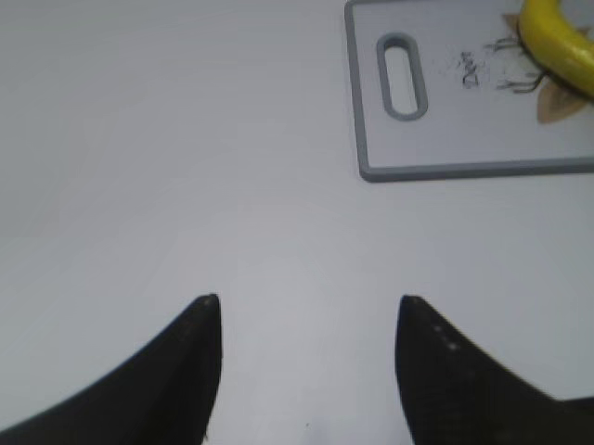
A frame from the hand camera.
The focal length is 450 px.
How far do the arm's fingertips sit from the banana?
0.402 m
